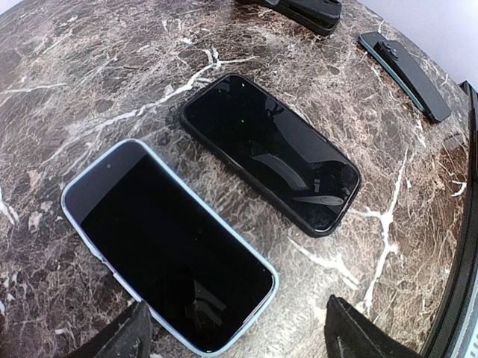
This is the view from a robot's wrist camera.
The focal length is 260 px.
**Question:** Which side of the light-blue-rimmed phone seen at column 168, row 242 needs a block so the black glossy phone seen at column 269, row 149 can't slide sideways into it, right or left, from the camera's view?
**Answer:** right

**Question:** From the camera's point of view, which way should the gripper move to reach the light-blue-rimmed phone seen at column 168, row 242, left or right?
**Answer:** left

